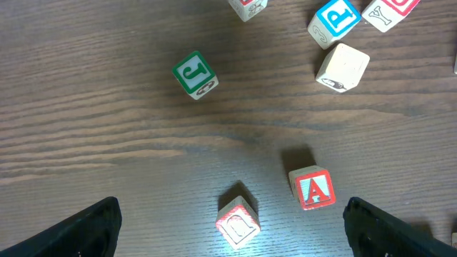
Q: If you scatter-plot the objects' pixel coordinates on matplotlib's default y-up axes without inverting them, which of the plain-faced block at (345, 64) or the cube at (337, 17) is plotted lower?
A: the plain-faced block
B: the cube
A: B
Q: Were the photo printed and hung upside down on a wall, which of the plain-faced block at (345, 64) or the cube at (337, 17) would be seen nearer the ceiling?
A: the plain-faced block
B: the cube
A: A
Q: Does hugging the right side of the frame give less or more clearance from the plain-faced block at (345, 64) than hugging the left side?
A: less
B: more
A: A
